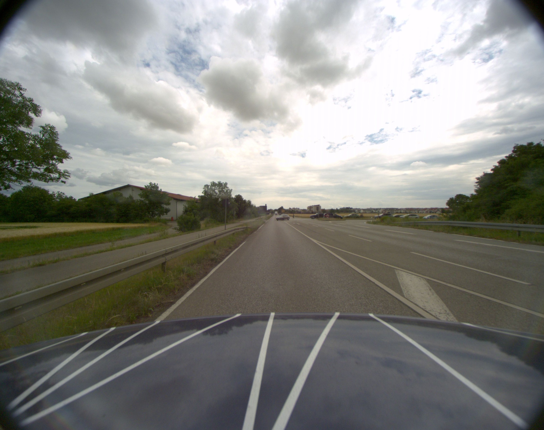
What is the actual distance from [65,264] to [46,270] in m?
0.96

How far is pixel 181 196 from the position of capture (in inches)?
2546

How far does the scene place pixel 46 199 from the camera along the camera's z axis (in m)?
40.5

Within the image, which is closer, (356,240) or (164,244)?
(356,240)

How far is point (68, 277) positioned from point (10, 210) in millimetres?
56644

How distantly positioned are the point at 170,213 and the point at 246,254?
53.1m

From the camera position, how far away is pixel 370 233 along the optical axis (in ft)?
45.8

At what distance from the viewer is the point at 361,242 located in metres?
10.2

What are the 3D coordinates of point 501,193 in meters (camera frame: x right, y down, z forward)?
(23.20, -2.35, 19.44)

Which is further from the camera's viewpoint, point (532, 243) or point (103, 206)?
point (103, 206)

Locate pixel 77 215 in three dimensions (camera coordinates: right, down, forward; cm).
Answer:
(-4120, -25, 4034)

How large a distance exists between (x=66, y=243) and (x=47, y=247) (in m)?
1.43

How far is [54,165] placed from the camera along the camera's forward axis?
648 centimetres

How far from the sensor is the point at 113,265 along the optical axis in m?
7.10

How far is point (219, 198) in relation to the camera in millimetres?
36379

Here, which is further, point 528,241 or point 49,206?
point 49,206

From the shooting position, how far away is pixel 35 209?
3918 cm

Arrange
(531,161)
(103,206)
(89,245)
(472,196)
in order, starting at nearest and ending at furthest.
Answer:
(89,245)
(531,161)
(472,196)
(103,206)

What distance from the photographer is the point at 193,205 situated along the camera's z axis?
56.6 m

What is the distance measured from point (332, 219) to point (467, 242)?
2860 centimetres

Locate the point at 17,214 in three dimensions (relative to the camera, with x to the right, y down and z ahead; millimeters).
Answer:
(-56125, -552, 42015)

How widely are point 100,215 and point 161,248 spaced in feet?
138

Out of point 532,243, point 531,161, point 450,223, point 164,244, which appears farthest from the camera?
point 531,161
